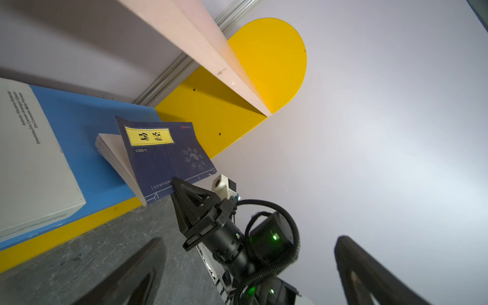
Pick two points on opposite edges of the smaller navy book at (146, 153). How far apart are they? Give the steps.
Actual size ≈ 17.7 cm
Opposite edges: (116, 170), (193, 129)
Apparent size = √((193 − 116)² + (170 − 129)²) = 87 px
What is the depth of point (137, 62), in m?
0.522
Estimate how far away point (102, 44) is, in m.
0.427
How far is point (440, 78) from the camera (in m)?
0.438
